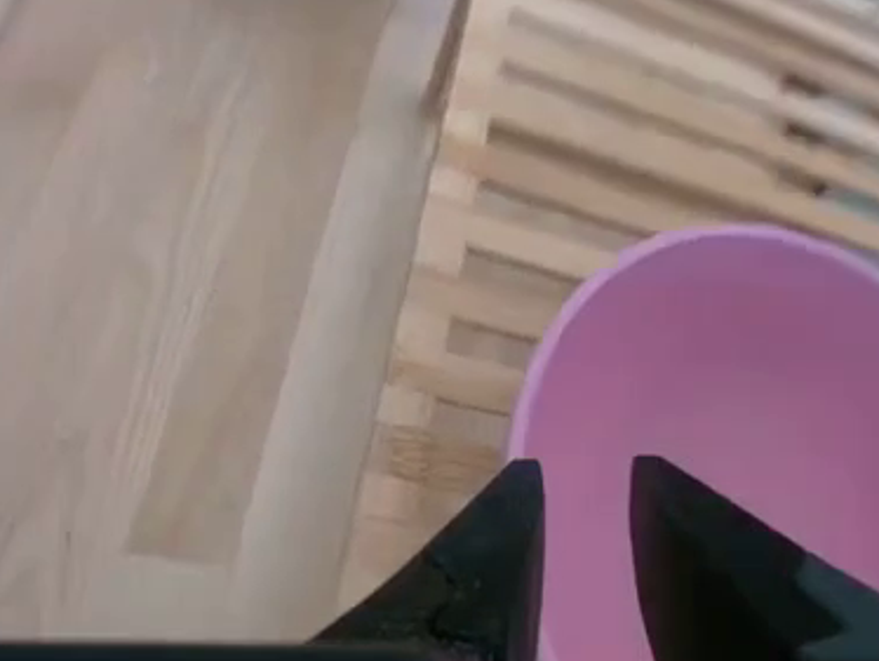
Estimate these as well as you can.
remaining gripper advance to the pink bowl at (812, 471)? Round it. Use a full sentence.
Only counting the approach direction, the pink bowl at (812, 471) is forward of the fingertip plane by 11 cm.
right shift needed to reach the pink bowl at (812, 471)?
Yes.
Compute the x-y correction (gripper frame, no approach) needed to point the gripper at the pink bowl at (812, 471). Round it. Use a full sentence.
In gripper coordinates, pointing the fingers straight at the pink bowl at (812, 471) calls for a shift of 8 cm to the right and 6 cm down.
